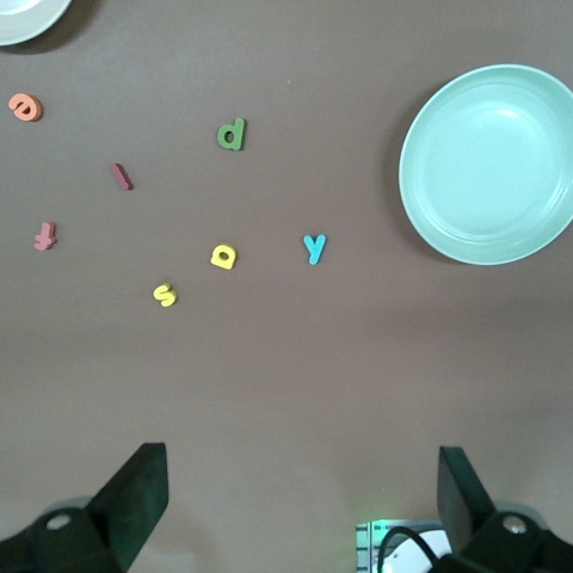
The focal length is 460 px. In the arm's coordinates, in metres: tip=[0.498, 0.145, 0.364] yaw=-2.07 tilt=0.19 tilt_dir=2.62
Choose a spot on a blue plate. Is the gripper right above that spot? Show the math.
Blue plate: pixel (497, 158)
Spot straight below the gripper: (325, 241)
Error right in the picture ≈ 0.182 m
Error up in the picture ≈ 0.089 m
Picture right, in the arm's axes = (cos(yaw), sin(yaw)) = (cos(-2.07), sin(-2.07)) = (-0.479, -0.878)
Picture up, in the arm's axes = (-sin(yaw), cos(yaw)) = (0.878, -0.479)
Move = error right × picture right + error up × picture up = 0.182 × (-0.479, -0.878) + 0.089 × (0.878, -0.479) = (-0.009, -0.202) m
Target = tip + move = (0.498, 0.145) + (-0.009, -0.202) = (0.489, -0.057) m
Length of the move = √((-0.009)² + (-0.202)²) = 0.202 m
Lined up (within 0.02 m)? 0.202 ≥ 0.02, so no
